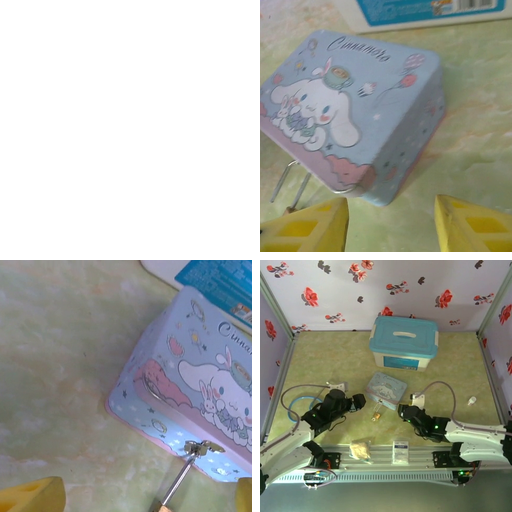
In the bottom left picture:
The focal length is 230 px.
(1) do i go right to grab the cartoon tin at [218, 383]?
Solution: Yes
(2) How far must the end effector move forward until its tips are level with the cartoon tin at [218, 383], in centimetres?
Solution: Approx. 11.8 centimetres.
